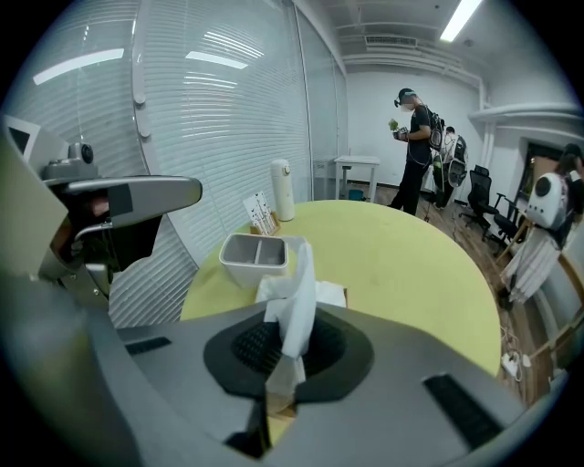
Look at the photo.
What is the depth separation between pixel (273, 239) and pixel (297, 197), the farther of the two? Answer in a sentence.
Answer:
That's about 0.765 metres.
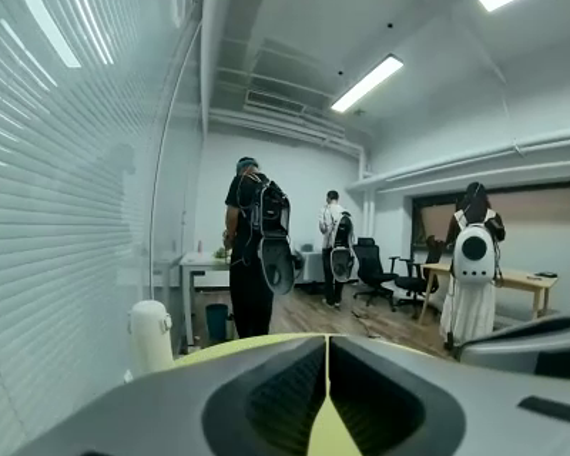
What is the depth separation between pixel (197, 335) and pixel (334, 70), the farther of the two? Answer in a sentence.
Answer:
That's about 0.686 metres.
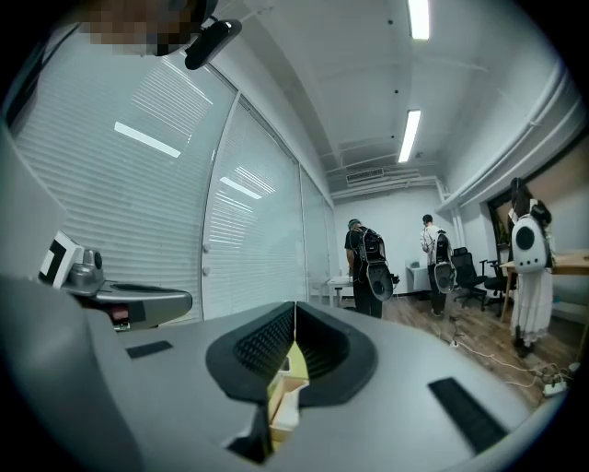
What is the depth separation between pixel (267, 185) and pixel (325, 166), the farther of the two? Answer in a sentence.
Answer:
That's about 2.086 metres.
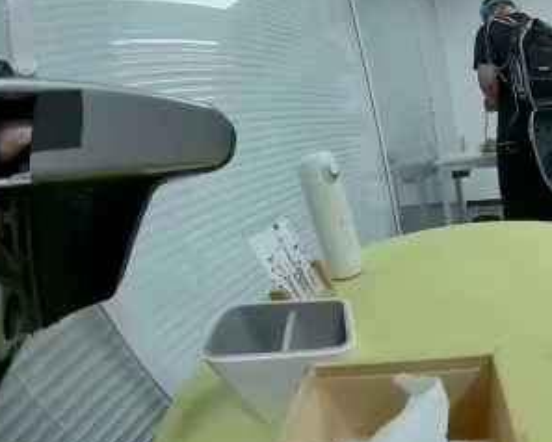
What is the depth separation between pixel (140, 337) and pixel (539, 71), the farther of the two? Answer in a sentence.
Answer:
That's about 0.445 metres.
